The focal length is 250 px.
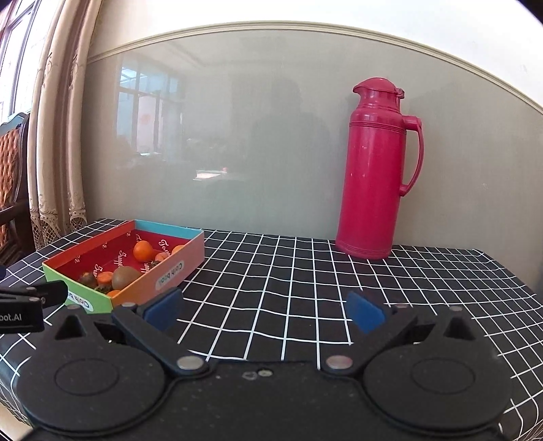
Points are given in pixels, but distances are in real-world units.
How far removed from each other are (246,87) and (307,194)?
307 mm

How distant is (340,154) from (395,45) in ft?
1.154

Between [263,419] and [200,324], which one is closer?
[263,419]

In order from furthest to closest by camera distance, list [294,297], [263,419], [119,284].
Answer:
[294,297], [119,284], [263,419]

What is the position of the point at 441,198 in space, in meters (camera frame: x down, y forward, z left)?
(-0.087, 0.554, -0.466)

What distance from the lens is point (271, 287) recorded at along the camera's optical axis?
384mm

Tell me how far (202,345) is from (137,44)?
2.606 ft

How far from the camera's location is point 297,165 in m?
0.589

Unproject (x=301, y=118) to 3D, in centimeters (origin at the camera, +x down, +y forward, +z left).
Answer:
(-26.6, 55.5, -8.5)

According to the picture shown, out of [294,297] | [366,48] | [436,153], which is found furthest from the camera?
[436,153]

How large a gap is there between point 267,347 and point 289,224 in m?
0.404

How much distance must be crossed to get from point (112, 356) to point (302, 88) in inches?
24.47

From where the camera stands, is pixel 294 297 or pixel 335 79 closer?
pixel 294 297

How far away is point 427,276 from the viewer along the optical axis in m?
0.427

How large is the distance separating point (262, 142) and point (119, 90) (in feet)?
1.581

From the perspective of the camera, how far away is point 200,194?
64.2cm

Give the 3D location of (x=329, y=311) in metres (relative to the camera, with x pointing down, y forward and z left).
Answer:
(0.111, 0.331, -0.088)

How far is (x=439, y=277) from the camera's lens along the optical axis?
41.7cm

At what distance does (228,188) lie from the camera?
0.629 metres

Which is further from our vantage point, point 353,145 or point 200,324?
point 353,145

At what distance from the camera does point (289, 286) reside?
39.0cm

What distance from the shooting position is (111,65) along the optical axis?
0.555m

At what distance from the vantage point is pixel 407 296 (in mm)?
363
